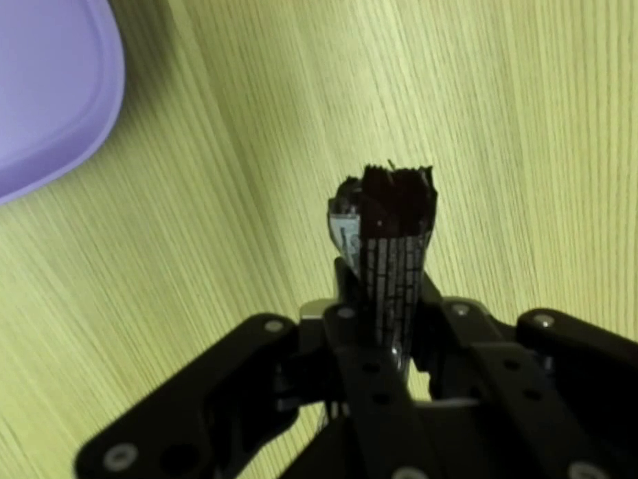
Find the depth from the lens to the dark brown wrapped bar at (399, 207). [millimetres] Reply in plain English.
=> Measured from the camera, the dark brown wrapped bar at (399, 207) is 137 mm away.
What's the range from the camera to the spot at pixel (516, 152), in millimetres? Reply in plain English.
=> The spot at pixel (516, 152) appears at a camera distance of 305 mm.
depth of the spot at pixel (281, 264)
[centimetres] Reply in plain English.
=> The camera is separated from the spot at pixel (281, 264) by 31.7 cm.
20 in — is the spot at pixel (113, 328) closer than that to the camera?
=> yes
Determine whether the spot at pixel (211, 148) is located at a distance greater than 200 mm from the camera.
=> yes
